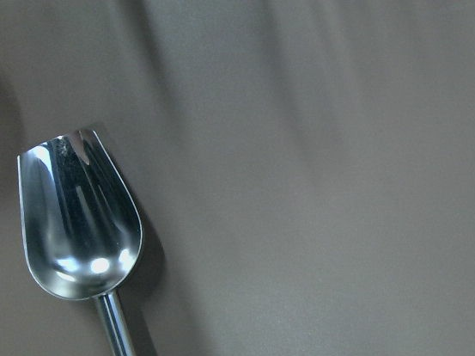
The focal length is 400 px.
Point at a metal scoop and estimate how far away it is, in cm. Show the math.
Position in the image: (82, 234)
Opposite edges: (32, 276), (131, 268)
Size in pixels = √((131 - 32)² + (276 - 268)²) = 99 px
Physical size ≈ 7.8 cm
Distance = focal length · physical size / size in pixels = 400 · 7.8 / 99 = 31.5 cm
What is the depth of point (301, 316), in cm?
37.0
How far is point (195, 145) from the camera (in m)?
0.361
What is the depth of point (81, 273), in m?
0.326
